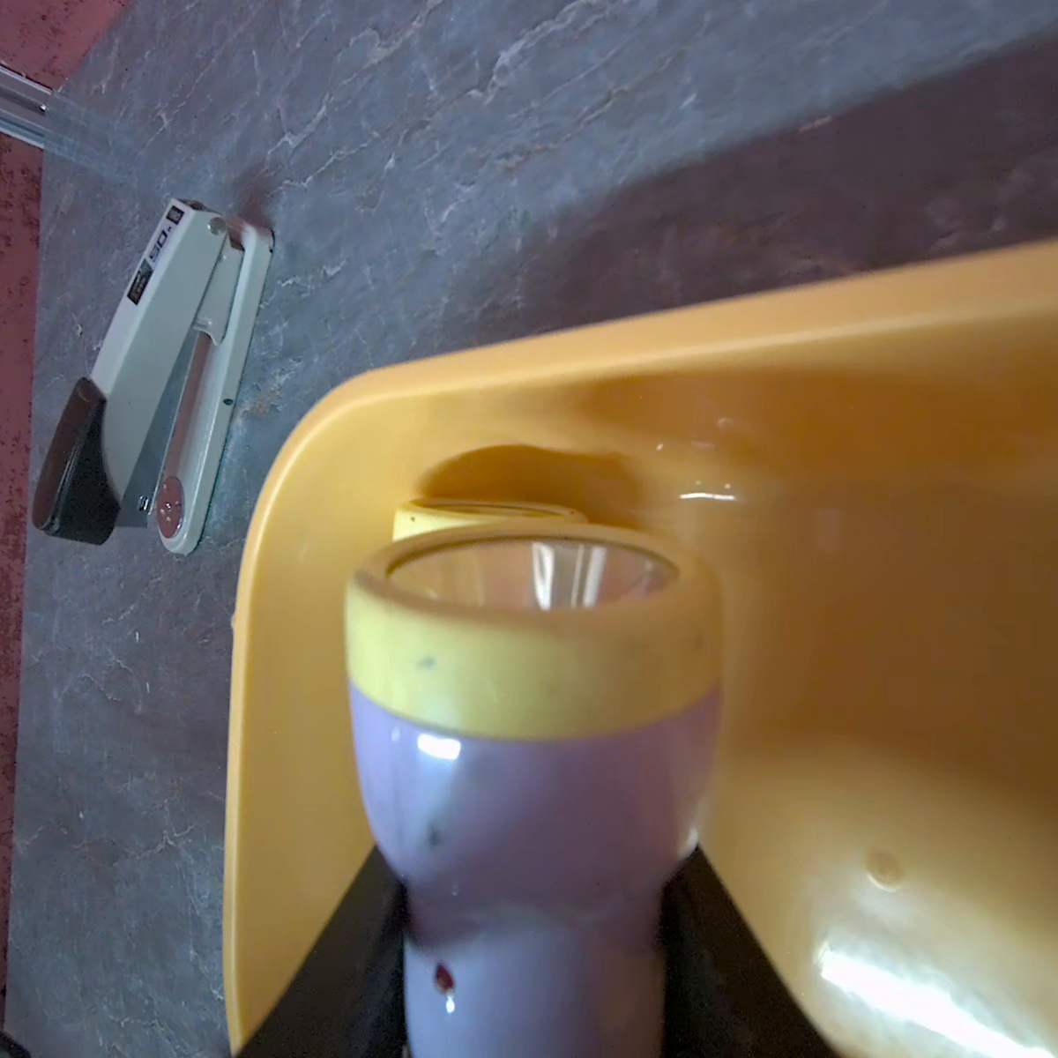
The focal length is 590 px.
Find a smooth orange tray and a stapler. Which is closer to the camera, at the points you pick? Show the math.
Smooth orange tray: at (1021, 475), depth ≈ 9.8 cm
Stapler: at (145, 420), depth ≈ 25.7 cm
Compare the depths: 9.8 < 25.7
Answer: smooth orange tray
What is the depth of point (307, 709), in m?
0.143
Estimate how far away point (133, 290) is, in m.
0.245
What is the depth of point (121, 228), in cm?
37.2
